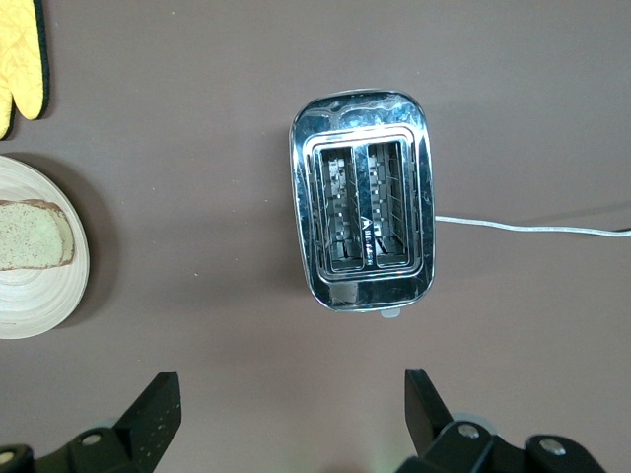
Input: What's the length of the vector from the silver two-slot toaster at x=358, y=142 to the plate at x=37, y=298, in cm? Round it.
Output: 59 cm
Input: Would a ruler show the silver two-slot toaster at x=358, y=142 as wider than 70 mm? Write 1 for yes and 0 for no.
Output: 1
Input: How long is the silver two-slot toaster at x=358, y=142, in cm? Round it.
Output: 25 cm
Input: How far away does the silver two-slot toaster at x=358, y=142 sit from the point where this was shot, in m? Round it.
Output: 0.41 m
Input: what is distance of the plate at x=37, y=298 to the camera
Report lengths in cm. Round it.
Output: 63 cm
